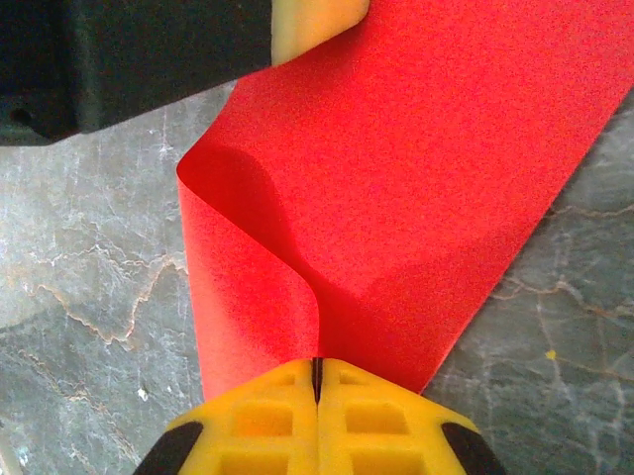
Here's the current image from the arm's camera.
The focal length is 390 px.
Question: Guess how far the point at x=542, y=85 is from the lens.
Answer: 7.1 centimeters

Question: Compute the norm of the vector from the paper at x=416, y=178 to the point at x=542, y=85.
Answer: 2.9 centimeters

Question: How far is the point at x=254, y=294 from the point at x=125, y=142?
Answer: 9.9 centimeters

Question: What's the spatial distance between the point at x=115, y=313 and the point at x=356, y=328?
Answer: 11.9 centimeters

